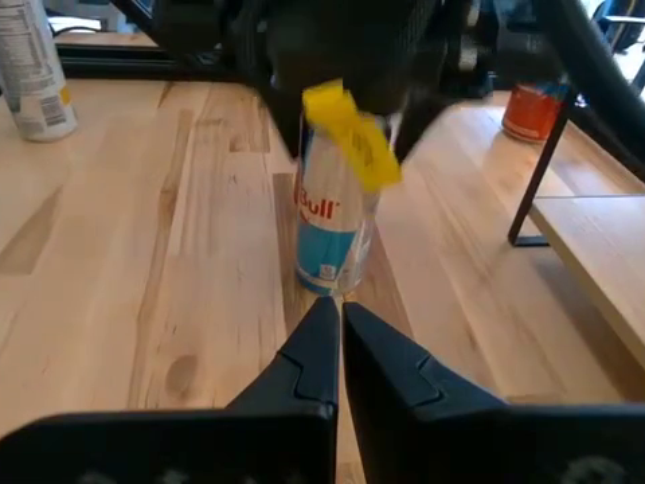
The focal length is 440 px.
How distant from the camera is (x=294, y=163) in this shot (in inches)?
17.78

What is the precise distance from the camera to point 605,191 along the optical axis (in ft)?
1.541

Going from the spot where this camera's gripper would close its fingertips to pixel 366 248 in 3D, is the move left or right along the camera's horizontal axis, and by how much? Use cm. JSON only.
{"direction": "right", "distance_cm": 2.4}

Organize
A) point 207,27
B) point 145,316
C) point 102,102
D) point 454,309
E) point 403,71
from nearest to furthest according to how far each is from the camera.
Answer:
point 403,71 < point 207,27 < point 145,316 < point 454,309 < point 102,102

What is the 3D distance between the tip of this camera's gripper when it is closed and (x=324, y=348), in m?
0.034

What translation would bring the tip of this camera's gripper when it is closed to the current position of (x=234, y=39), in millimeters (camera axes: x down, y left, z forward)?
(-112, 47, 90)

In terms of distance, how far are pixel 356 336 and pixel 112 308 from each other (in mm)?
261

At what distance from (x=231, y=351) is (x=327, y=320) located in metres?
0.206

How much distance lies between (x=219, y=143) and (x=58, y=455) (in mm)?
462

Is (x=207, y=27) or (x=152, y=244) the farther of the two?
(x=152, y=244)

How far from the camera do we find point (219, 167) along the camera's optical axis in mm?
434

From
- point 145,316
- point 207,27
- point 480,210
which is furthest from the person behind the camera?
point 480,210

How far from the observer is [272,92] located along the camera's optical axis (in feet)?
0.738

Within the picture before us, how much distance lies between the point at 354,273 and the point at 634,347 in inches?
6.97

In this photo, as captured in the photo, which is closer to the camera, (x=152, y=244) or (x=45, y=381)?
(x=45, y=381)

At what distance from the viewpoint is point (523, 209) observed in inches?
14.54

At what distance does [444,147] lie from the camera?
508mm

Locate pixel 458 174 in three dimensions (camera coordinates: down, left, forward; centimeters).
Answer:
(-7.2, -14.5, 46.8)

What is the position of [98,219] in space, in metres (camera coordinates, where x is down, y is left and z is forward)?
(-0.019, 0.188, 0.358)

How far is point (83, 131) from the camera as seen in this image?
1.513ft

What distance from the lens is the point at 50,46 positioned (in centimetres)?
39.8

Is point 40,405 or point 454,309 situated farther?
point 454,309

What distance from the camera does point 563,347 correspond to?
0.308 meters

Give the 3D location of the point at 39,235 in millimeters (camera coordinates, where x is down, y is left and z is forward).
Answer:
(-5, 226, 337)

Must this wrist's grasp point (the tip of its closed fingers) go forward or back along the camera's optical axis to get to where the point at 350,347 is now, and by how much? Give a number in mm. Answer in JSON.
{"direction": "back", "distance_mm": 22}

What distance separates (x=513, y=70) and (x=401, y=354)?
0.166 meters
